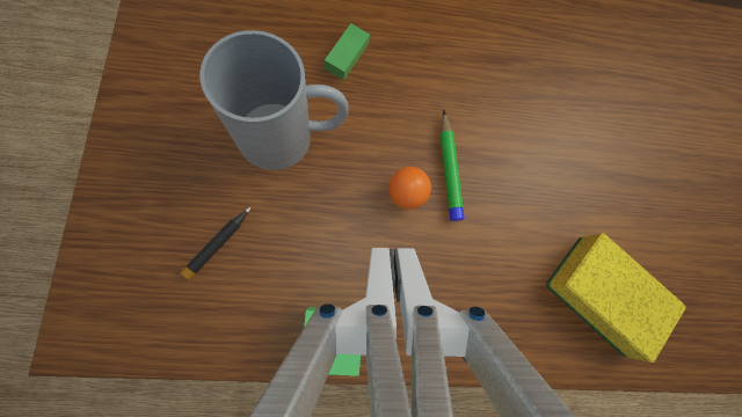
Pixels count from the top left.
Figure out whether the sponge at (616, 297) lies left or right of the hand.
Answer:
right
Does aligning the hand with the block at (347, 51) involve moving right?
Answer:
no
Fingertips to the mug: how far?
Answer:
0.270 meters
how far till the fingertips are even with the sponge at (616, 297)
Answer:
0.164 meters
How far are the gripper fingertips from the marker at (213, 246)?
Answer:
0.244 meters
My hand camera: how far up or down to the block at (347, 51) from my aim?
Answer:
up 0.093 meters
